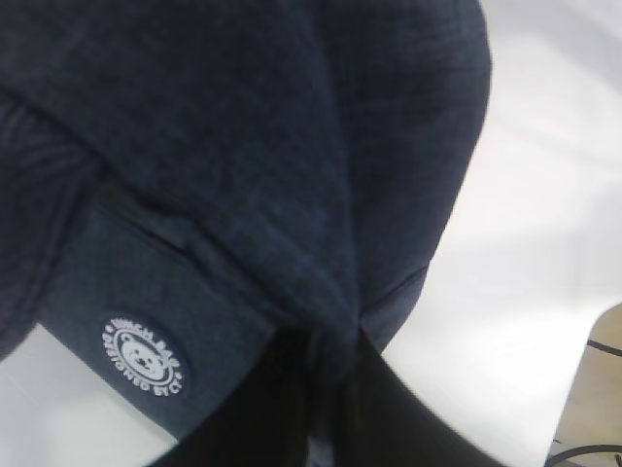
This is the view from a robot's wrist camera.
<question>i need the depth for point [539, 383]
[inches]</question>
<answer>10.6 in.</answer>
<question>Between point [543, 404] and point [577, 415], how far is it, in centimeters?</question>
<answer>11.1 cm.</answer>
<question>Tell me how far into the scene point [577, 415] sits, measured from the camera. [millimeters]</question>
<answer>346 mm.</answer>
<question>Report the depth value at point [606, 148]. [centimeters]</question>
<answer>36.9 cm.</answer>
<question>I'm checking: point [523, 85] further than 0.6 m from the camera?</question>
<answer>No.</answer>
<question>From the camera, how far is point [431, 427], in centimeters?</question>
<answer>7.1 cm.</answer>
